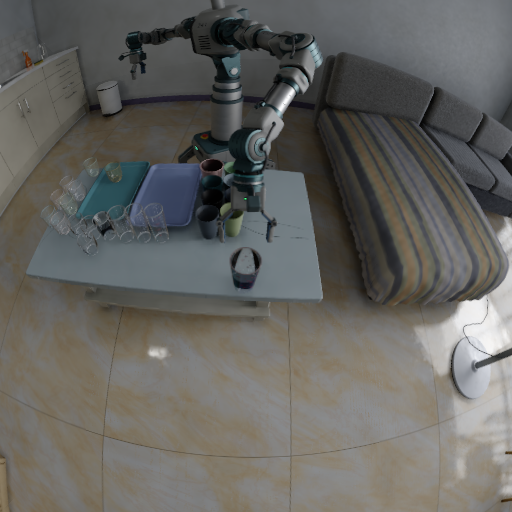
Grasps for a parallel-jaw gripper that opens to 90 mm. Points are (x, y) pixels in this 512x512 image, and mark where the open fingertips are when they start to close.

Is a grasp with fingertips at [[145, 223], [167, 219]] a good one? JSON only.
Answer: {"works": true}

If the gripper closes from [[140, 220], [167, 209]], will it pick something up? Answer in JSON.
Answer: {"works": false, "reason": "misses"}

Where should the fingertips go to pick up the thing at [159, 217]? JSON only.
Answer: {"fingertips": [[143, 227], [171, 216]]}

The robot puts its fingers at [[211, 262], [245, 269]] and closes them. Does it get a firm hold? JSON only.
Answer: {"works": false, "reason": "misses"}

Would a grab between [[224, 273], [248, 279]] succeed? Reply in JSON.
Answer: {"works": false, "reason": "finger_hits_object"}

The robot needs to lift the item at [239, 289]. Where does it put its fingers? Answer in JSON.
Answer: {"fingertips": [[227, 271], [260, 281]]}

